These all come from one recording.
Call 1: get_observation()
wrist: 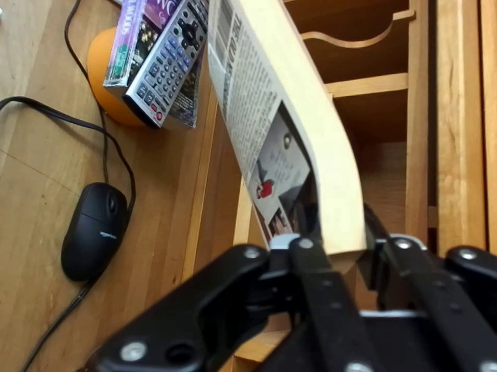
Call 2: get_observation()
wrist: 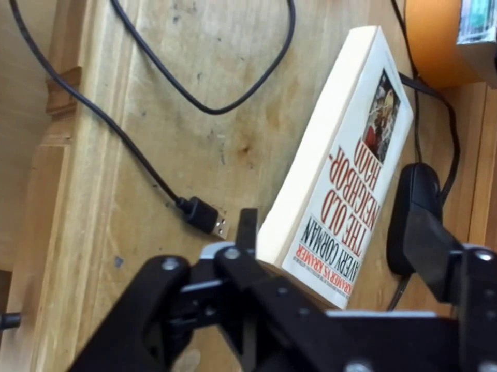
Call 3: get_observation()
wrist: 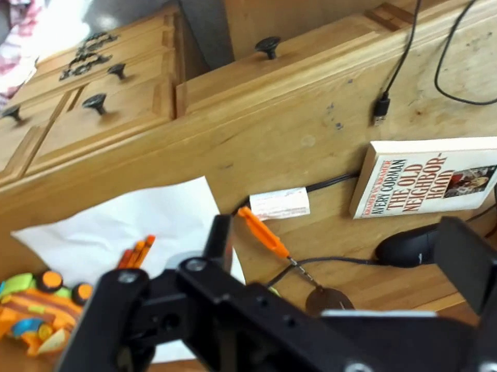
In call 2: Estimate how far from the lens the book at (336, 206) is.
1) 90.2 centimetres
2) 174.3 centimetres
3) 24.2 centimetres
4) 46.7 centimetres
3
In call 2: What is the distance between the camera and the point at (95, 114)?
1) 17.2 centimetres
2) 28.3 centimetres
1
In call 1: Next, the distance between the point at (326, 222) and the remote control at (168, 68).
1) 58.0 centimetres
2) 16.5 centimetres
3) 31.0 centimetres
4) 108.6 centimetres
3
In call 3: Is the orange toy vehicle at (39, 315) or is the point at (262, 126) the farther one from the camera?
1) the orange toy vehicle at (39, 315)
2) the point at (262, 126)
1
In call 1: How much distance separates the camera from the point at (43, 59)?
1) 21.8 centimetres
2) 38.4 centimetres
2
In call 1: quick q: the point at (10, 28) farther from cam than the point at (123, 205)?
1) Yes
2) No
2
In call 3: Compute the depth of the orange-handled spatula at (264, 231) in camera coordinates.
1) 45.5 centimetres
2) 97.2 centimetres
1
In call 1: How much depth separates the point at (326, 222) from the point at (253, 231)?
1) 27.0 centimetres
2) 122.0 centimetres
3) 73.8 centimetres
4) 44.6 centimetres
1
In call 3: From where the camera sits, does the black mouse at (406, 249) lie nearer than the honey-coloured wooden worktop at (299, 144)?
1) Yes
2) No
2
